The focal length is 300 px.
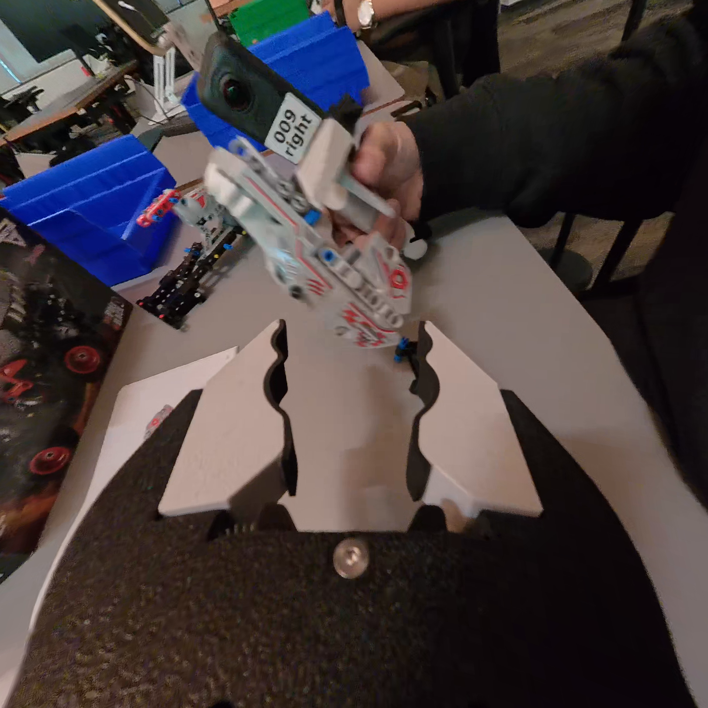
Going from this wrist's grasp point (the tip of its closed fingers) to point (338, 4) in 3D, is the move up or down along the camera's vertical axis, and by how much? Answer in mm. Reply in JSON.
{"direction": "up", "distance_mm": 842}

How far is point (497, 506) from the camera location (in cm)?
6.2

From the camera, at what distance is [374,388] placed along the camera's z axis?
0.718 ft

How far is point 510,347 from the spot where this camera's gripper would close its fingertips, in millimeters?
122

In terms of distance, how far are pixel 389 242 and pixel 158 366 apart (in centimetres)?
25.4

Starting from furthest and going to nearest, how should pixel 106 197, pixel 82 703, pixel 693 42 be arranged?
pixel 106 197, pixel 693 42, pixel 82 703

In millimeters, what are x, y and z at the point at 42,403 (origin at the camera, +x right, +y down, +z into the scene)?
(-264, 42, 251)

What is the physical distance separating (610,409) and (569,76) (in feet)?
0.819

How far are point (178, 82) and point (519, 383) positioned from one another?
1.683 metres

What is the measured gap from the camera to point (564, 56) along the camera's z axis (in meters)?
1.992

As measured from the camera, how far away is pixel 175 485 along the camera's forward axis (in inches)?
2.56

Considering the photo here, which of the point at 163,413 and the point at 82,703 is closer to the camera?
the point at 82,703

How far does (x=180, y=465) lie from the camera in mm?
69

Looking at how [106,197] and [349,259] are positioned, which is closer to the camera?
[349,259]

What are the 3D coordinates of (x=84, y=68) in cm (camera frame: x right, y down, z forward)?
(-325.1, -344.3, 358.5)

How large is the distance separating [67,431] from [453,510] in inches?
13.46

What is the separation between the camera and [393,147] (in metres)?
0.204

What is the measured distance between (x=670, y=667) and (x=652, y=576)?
0.135 metres

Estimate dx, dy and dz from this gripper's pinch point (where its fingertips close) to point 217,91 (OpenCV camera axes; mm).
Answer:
(-94, -166, 51)

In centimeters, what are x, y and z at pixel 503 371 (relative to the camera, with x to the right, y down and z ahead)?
(10.0, 1.2, 19.9)

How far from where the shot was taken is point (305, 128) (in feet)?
0.768

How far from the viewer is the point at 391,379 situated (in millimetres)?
219

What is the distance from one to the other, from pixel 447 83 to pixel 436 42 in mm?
94

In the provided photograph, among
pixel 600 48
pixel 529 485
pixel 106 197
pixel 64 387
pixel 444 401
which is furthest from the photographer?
pixel 600 48

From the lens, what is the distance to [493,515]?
0.199ft

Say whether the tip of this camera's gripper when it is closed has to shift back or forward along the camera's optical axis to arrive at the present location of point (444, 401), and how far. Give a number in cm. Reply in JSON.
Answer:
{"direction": "back", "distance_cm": 6.5}

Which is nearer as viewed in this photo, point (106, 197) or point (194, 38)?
point (106, 197)
